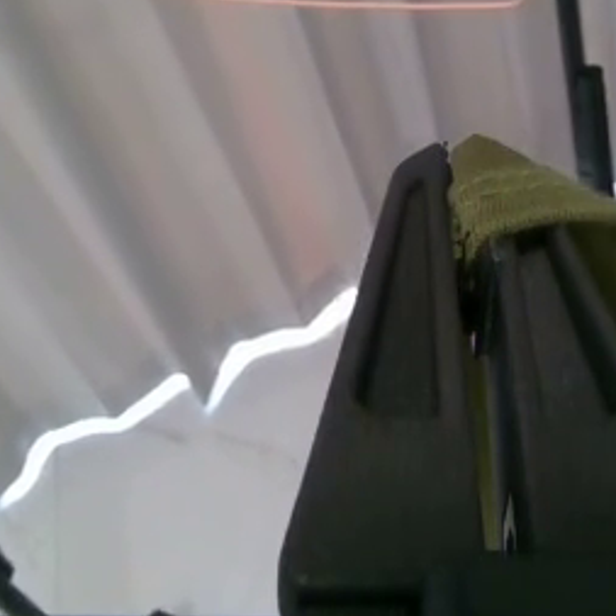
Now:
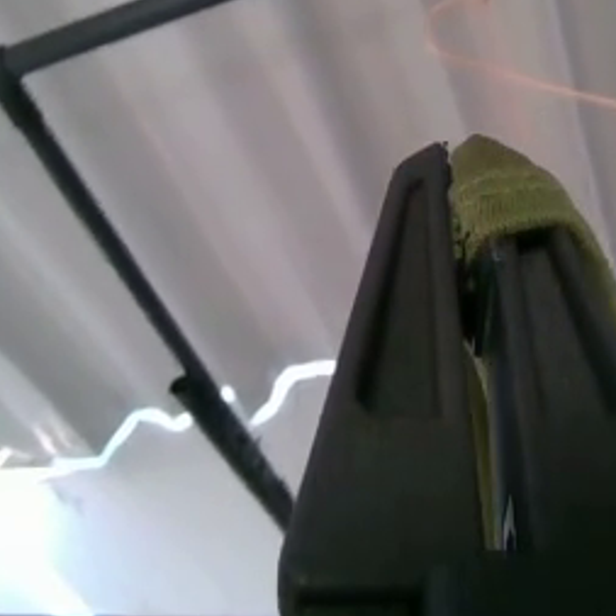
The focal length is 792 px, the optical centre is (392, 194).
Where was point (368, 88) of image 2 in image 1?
[98, 92]
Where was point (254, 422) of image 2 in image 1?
[1, 503]
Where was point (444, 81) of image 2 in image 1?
[183, 80]
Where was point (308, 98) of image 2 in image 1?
[26, 105]
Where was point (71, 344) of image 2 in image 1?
out of view
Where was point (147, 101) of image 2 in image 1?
out of view
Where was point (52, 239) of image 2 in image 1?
out of view
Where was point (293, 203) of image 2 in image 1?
[23, 231]
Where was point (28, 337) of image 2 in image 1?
out of view
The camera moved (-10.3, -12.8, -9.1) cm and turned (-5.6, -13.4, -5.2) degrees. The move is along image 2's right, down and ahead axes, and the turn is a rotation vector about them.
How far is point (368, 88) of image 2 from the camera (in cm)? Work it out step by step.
Match in image 1: (98, 92)
Lens distortion: small
With the camera's turn undone = (98, 92) rotated by (5.6, 13.4, 5.2) degrees = (305, 2)
Parallax in y = 2 − 88 = -86 px
Pixels from centre = 2 − 194 = -192 px
Depth = (focal length × move down − pixels from centre × move ahead) / parallax = (792 × (-12.8) − (-192) × (-9.1)) / (-86) = (-10137.6 − 1747.2) / (-86) = -11884.8 / (-86) = 138.2 cm
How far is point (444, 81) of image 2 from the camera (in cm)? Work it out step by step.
Match in image 1: (183, 80)
Lens distortion: small
With the camera's turn undone = (183, 80) rotated by (5.6, 13.4, 5.2) degrees = (385, -6)
Parallax in y = -6 − 81 = -87 px
Pixels from centre = -6 − 194 = -200 px
Depth = (focal length × move down − pixels from centre × move ahead) / parallax = (792 × (-12.8) − (-200) × (-9.1)) / (-87) = (-10137.6 − 1820) / (-87) = -11957.6 / (-87) = 137.4 cm
